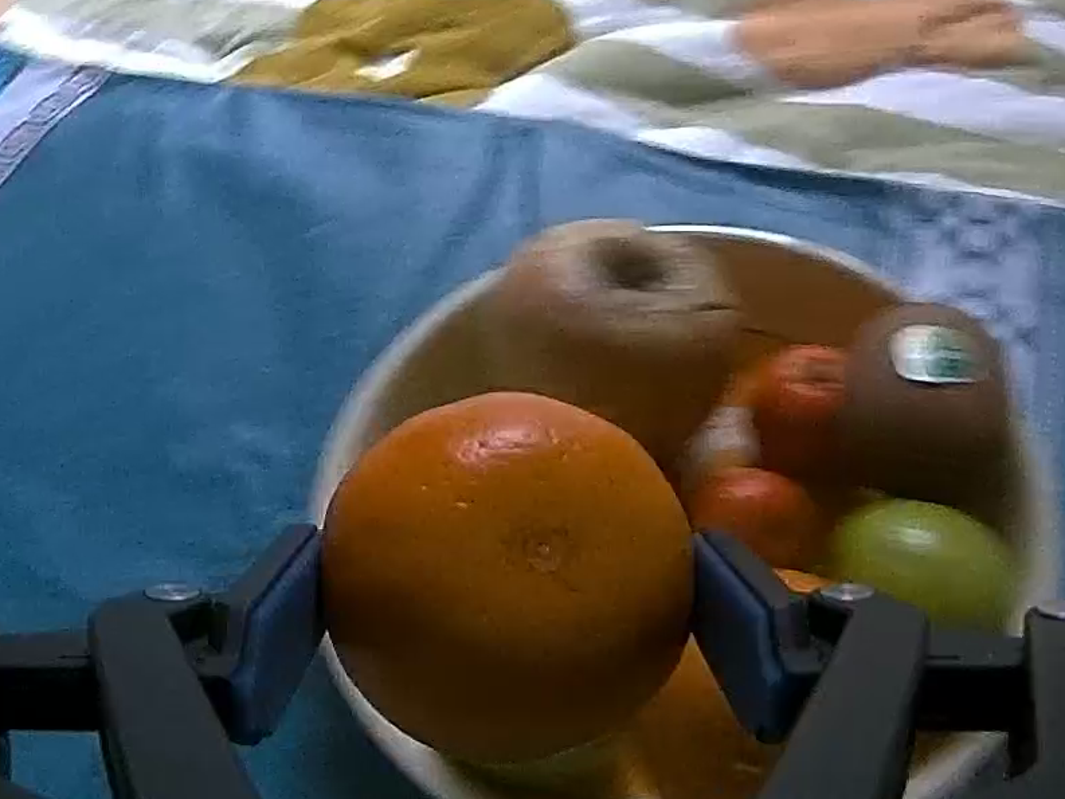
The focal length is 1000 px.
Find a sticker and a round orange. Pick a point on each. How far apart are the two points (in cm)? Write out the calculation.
Sticker: pixel (924, 352), depth ≈ 24.9 cm
Round orange: pixel (505, 547), depth ≈ 11.2 cm
Gap across the image ≈ 11.3 cm
Depth gap = 24.9 - 11.2 = 13.7 cm
Total distance = √(gap across the image² + depth gap²) = √(11.3² + 13.7²) = 17.8 cm
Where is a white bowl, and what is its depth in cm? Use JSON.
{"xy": [805, 292], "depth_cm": 31.9}
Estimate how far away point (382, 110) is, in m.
0.45
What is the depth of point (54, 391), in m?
0.36
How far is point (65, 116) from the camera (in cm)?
48.9
